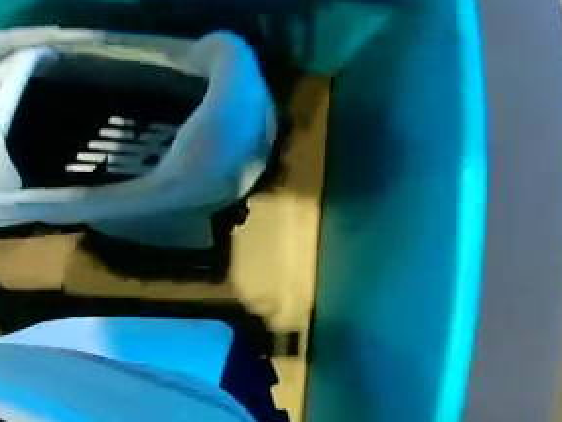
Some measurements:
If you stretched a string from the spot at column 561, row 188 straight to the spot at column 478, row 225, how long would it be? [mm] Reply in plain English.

About 254 mm apart.

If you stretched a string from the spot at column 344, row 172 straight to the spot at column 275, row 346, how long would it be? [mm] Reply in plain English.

About 106 mm apart.

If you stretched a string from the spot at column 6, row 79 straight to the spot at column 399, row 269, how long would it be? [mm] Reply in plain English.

About 157 mm apart.

